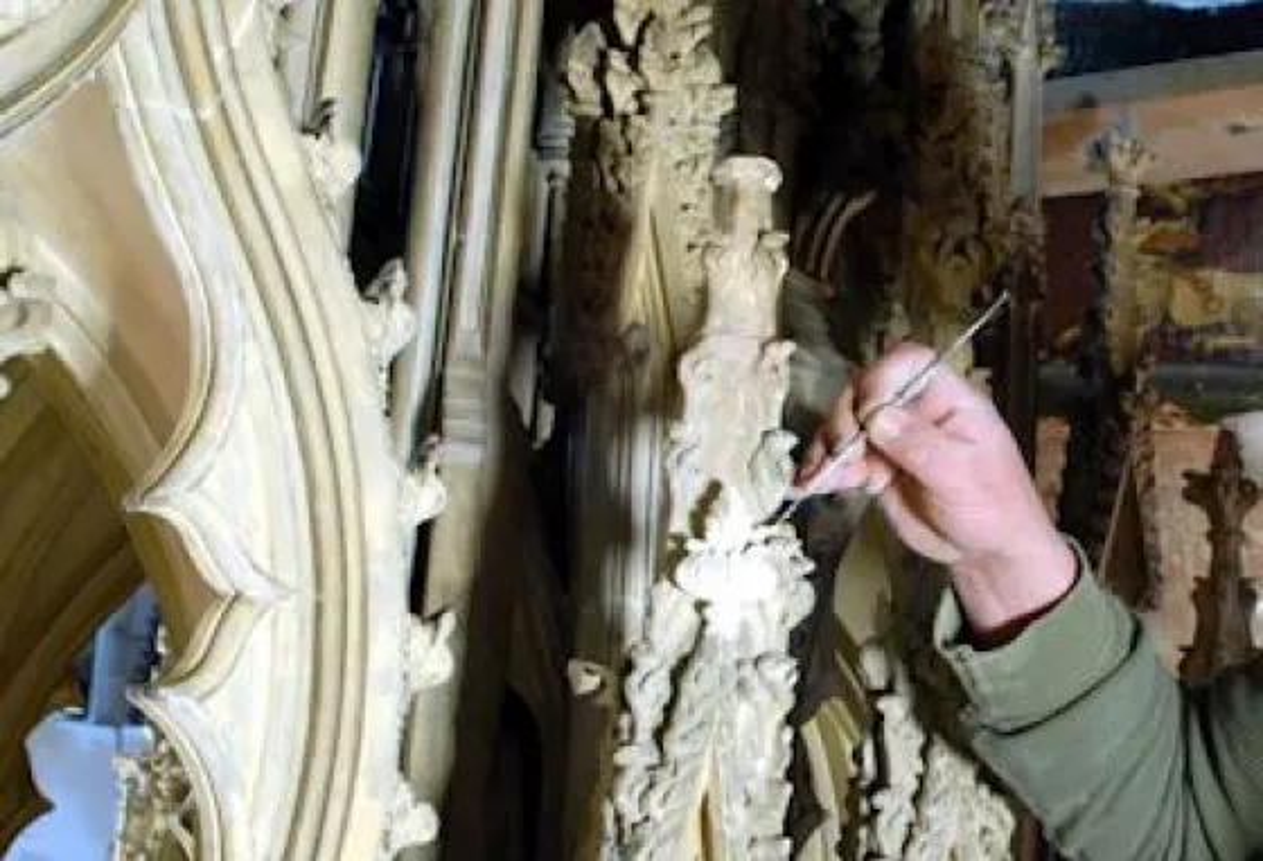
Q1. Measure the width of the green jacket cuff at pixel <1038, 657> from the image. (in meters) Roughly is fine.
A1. 0.09

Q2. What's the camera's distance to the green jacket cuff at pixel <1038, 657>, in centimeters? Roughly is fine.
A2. 171

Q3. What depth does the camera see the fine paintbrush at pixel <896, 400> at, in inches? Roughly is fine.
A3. 64

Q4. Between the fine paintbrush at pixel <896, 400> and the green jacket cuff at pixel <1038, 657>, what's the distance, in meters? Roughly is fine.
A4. 0.16

